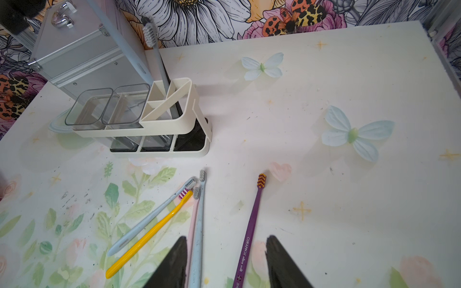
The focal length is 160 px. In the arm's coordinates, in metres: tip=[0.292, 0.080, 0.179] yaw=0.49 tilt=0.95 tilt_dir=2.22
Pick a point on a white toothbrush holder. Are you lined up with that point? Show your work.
White toothbrush holder: at (198, 112)
Where the gripper would land if lowered straight down: (250, 240)
Offset right in the picture ≈ -0.071 m
Offset up in the picture ≈ 0.177 m
Picture right, in the arm's axes = (cos(yaw), sin(yaw)) = (cos(0.49), sin(0.49)) = (0.882, 0.471)
Picture up, in the arm's axes = (-sin(yaw), cos(yaw)) = (-0.471, 0.882)
Move = offset right × picture right + offset up × picture up = -0.071 × (0.882, 0.471) + 0.177 × (-0.471, 0.882) = (-0.146, 0.123) m
New position = tip + move = (0.292, 0.080) + (-0.146, 0.123) = (0.146, 0.203) m
Distance to move = √((-0.146)² + 0.123²) = 0.191 m
Lined up (within 0.02 m)? 0.191 ≥ 0.02, so no
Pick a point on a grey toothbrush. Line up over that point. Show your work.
Grey toothbrush: at (149, 33)
Where the gripper would land if lowered straight down: (250, 240)
Offset right in the picture ≈ -0.097 m
Offset up in the picture ≈ 0.211 m
Picture right, in the arm's axes = (cos(yaw), sin(yaw)) = (cos(0.49), sin(0.49)) = (0.882, 0.471)
Picture up, in the arm's axes = (-sin(yaw), cos(yaw)) = (-0.471, 0.882)
Move = offset right × picture right + offset up × picture up = -0.097 × (0.882, 0.471) + 0.211 × (-0.471, 0.882) = (-0.185, 0.140) m
New position = tip + move = (0.292, 0.080) + (-0.185, 0.140) = (0.107, 0.220) m
Distance to move = √((-0.185)² + 0.140²) = 0.232 m
Lined up already (within 0.02 m)? 0.232 ≥ 0.02, so no
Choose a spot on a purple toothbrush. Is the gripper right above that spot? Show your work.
Purple toothbrush: at (249, 231)
Where the gripper would land if lowered straight down: (250, 240)
Offset right in the picture ≈ -0.002 m
Offset up in the picture ≈ 0.011 m
Picture right, in the arm's axes = (cos(yaw), sin(yaw)) = (cos(0.49), sin(0.49)) = (0.882, 0.471)
Picture up, in the arm's axes = (-sin(yaw), cos(yaw)) = (-0.471, 0.882)
Move = offset right × picture right + offset up × picture up = -0.002 × (0.882, 0.471) + 0.011 × (-0.471, 0.882) = (-0.007, 0.009) m
New position = tip + move = (0.292, 0.080) + (-0.007, 0.009) = (0.285, 0.089) m
Distance to move = √((-0.007)² + 0.009²) = 0.011 m
Lined up (within 0.02 m)? 0.011 < 0.02, so yes
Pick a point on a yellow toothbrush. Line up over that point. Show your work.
Yellow toothbrush: at (154, 231)
Where the gripper would land if lowered straight down: (250, 240)
Offset right in the picture ≈ -0.163 m
Offset up in the picture ≈ 0.010 m
Picture right, in the arm's axes = (cos(yaw), sin(yaw)) = (cos(0.49), sin(0.49)) = (0.882, 0.471)
Picture up, in the arm's axes = (-sin(yaw), cos(yaw)) = (-0.471, 0.882)
Move = offset right × picture right + offset up × picture up = -0.163 × (0.882, 0.471) + 0.010 × (-0.471, 0.882) = (-0.148, -0.068) m
New position = tip + move = (0.292, 0.080) + (-0.148, -0.068) = (0.144, 0.012) m
Distance to move = √((-0.148)² + (-0.068)²) = 0.163 m
Lined up already (within 0.02 m)? 0.163 ≥ 0.02, so no
